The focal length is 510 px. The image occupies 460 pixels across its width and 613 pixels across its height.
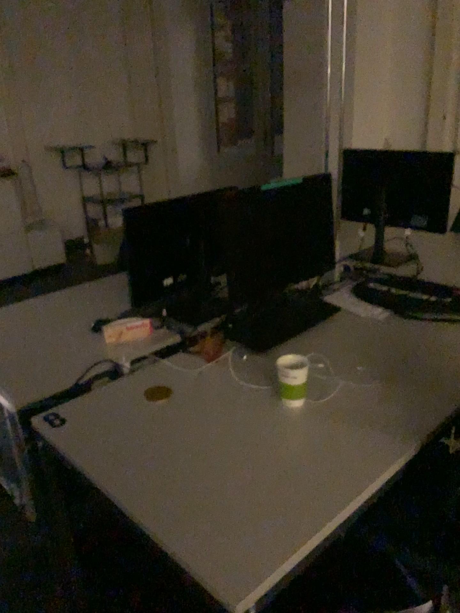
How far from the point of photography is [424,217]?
2.36 meters

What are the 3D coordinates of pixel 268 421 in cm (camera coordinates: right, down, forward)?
(10, 32, 135)

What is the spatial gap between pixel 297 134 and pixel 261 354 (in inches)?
82.5

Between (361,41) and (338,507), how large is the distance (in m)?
3.42

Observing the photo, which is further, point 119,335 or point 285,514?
point 119,335

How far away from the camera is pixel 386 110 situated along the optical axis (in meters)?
3.88

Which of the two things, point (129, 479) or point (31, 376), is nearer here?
point (129, 479)

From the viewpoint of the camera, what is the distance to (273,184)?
171cm

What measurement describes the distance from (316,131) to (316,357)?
2133 millimetres

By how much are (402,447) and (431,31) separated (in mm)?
3372

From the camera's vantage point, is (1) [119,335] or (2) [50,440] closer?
(2) [50,440]

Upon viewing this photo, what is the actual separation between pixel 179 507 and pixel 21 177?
4.42 meters

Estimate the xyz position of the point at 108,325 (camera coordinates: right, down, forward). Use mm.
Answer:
(-442, 94, 1877)

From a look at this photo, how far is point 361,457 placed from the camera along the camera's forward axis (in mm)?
1166

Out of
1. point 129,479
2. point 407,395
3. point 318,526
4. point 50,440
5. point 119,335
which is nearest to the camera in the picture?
point 318,526

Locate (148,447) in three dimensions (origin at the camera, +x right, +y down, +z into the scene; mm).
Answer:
(-195, 359, 1248)

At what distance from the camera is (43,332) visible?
74.9 inches

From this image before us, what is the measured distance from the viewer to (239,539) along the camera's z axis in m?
0.96

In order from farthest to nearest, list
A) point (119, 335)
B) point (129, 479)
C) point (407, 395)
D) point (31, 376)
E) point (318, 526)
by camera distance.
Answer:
point (119, 335) → point (31, 376) → point (407, 395) → point (129, 479) → point (318, 526)

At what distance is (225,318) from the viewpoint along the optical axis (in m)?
1.83

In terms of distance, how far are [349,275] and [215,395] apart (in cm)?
113

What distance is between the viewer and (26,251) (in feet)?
16.2

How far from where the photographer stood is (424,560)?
1395mm
